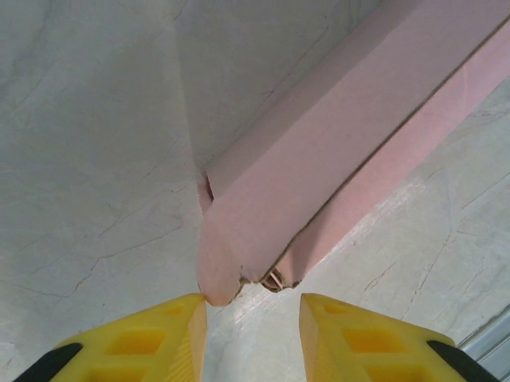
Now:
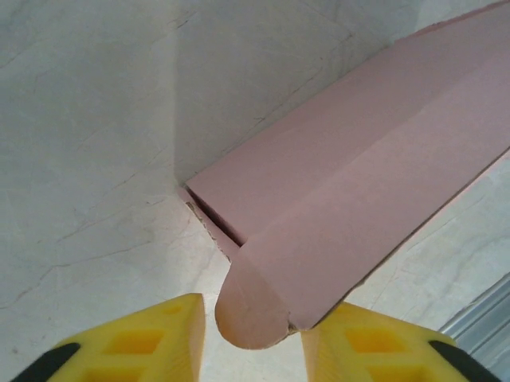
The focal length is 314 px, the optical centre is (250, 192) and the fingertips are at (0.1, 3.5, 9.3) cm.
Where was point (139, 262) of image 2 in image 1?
[172, 248]
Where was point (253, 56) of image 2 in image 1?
[252, 30]
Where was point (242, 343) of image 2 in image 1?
[215, 300]
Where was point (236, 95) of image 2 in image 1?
[240, 73]
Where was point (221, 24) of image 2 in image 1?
[214, 6]
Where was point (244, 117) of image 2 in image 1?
[251, 94]
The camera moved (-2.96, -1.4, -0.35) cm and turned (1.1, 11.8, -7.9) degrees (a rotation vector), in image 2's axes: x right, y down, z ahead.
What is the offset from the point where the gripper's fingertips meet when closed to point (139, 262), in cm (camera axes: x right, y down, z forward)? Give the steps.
Match in image 1: (172, 248)
Lens distortion: small
Corrected for the turn = (172, 248) rotated by (-1.1, -11.8, 7.9) degrees = (90, 242)
Shift in x = 90 - 139 = -49 px
Pixels from centre = 90 - 250 = -160 px
Depth = (focal length · move right - pixels from centre · move ahead) / shift = (314 · (-2.96) - (-160) · (-0.35)) / (-49) = (-929.44 - 56) / (-49) = -985.44 / (-49) = 20.1 cm
Right of the camera = (x - centre x) · depth / focal length = (139 - 250) · 20.1 / 314 = -7.1 cm
Down from the camera = (y - centre y) · depth / focal length = (262 - 192) · 20.1 / 314 = 4.5 cm
From the fingertips = (right, down, depth) - fingertips = (-7.1, 4.5, 20.1) - (0.1, 3.5, 9.3) = (-7.2, 1.0, 10.8) cm
Between the fingers? no
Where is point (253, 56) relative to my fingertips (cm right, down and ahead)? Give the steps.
Match in image 1: (252, 30)
Lens distortion: small
Corrected for the turn = (252, 30) rotated by (-1.1, -11.8, 7.9) degrees = (209, 33)
Shift in x = 209 - 253 = -44 px
Pixels from centre = 209 - 250 = -41 px
Depth = (focal length · move right - pixels from centre · move ahead) / shift = (314 · (-2.96) - (-41) · (-0.35)) / (-44) = (-929.44 - 14.35) / (-44) = -943.79 / (-44) = 21.4 cm
Right of the camera = (x - centre x) · depth / focal length = (253 - 250) · 21.4 / 314 = 0.2 cm
Down from the camera = (y - centre y) · depth / focal length = (56 - 192) · 21.4 / 314 = -9.3 cm
From the fingertips = (right, down, depth) - fingertips = (0.2, -9.3, 21.4) - (0.1, 3.5, 9.3) = (0.1, -12.8, 12.1) cm
Between the fingers? no
